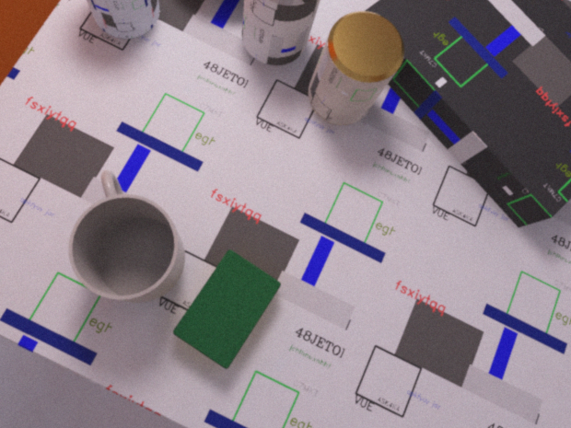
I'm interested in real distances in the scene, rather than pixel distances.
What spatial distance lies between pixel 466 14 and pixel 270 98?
235 millimetres

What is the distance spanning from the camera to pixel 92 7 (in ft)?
1.62

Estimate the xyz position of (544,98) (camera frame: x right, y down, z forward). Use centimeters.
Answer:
(27.9, -12.4, 52.3)

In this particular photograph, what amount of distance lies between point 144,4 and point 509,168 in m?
0.41

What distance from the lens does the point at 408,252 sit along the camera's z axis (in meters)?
0.53

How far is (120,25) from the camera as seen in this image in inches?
19.90

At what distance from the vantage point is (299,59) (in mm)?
558

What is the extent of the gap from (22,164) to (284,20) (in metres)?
0.30

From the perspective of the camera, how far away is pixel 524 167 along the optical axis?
502mm

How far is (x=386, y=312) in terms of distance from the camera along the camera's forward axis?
509 millimetres

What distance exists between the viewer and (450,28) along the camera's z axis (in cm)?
52.7

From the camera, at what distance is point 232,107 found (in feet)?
1.75

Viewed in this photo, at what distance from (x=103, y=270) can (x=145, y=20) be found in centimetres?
27.1

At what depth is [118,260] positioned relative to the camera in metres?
0.48

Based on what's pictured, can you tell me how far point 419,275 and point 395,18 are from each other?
279 millimetres

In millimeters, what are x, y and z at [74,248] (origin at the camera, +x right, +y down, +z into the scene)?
(-179, 29, 400)

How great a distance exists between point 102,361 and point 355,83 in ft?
1.18

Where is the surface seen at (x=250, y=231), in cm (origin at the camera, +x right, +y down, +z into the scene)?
(-3.8, 1.9, 50.8)
